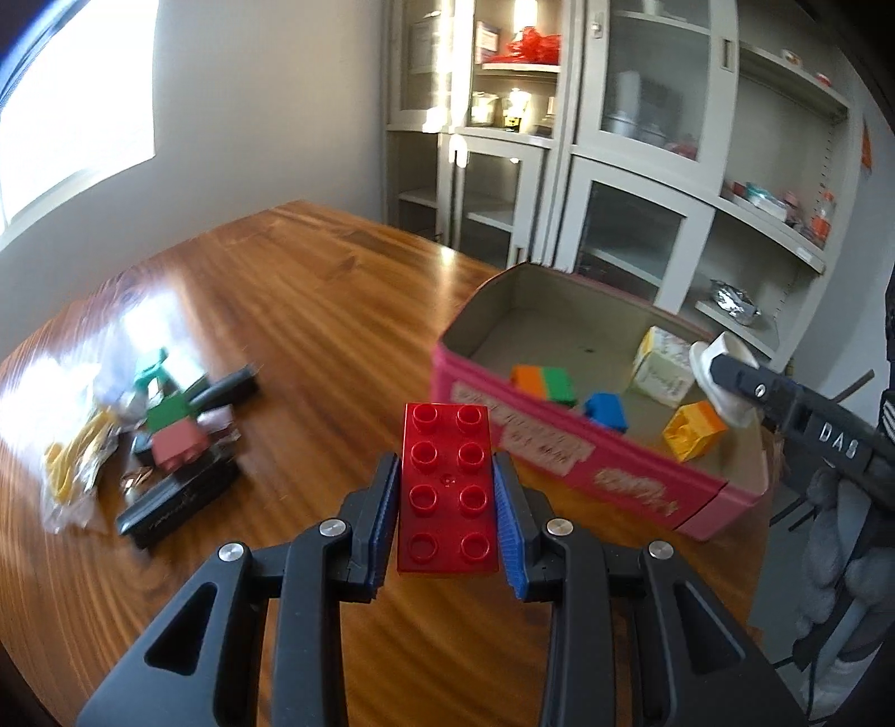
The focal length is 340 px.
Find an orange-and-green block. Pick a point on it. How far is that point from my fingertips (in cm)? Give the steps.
Where the fingertips would meet: pixel (440, 463), depth ≈ 13.1 cm
Orange-and-green block: pixel (546, 383), depth ≈ 22.5 cm
Forward = object depth - fingertip depth = 22.5 - 13.1 = 9.4 cm
Right of the fingertips ≈ 7.1 cm
Down from the fingertips ≈ -2.8 cm
Total distance = sqrt(forward^2 + right^2 + down^2) = sqrt(9.4^2 + 7.1^2 + (-2.8)^2) = 12.1 cm
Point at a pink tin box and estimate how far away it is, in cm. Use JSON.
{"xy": [588, 476], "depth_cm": 19.2}
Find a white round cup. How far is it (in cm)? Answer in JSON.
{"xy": [735, 407], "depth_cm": 14.3}
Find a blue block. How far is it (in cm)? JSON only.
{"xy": [607, 411], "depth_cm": 20.8}
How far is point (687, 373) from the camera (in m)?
0.230
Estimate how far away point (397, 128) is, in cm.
117.1
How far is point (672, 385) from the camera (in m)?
0.244
